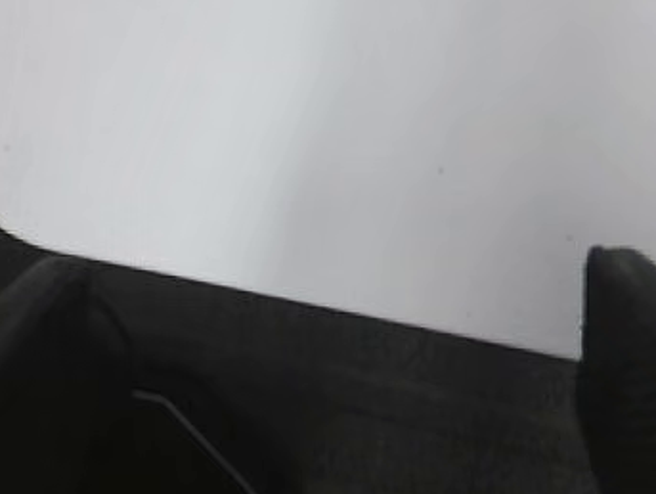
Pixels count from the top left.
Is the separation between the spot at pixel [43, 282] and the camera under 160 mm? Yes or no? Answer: Yes.
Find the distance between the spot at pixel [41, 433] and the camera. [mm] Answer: 105
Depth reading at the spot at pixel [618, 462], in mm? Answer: 110
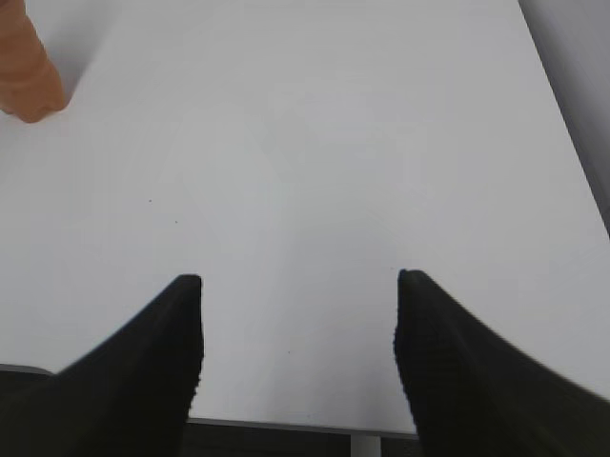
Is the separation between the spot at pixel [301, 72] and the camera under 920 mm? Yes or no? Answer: Yes.
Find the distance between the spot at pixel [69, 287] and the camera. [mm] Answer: 347
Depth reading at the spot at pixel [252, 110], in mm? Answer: 474
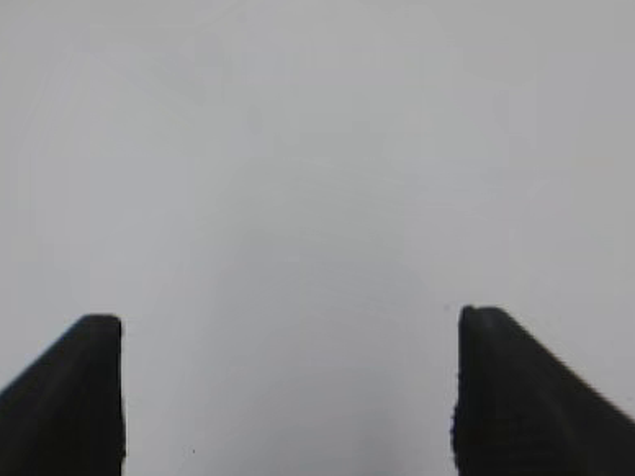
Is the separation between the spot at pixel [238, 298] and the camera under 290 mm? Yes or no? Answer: No.
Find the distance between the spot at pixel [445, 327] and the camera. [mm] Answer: 374
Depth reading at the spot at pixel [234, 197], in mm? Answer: 400
